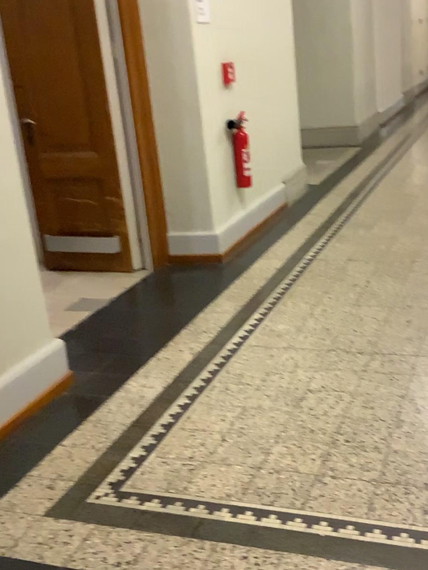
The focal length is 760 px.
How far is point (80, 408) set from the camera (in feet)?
10.3

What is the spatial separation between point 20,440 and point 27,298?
0.60 meters

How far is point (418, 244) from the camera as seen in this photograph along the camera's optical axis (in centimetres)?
479

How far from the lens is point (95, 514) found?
7.94 ft

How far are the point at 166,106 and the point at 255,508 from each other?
3.05 m

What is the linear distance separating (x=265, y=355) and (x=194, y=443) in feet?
2.53

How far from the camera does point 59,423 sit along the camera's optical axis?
3.04 metres

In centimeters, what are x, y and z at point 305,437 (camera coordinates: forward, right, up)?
(275, 33, -55)

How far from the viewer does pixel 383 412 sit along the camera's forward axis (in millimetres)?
2851

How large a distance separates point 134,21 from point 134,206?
3.70ft

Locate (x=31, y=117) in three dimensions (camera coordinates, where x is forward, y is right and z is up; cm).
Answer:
(490, -117, 108)

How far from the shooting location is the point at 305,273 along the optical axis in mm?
4493

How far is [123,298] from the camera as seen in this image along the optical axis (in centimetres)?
442

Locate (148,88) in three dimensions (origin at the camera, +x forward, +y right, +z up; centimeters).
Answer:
(475, -41, 123)

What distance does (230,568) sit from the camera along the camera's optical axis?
6.93ft

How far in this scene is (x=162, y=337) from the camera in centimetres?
378
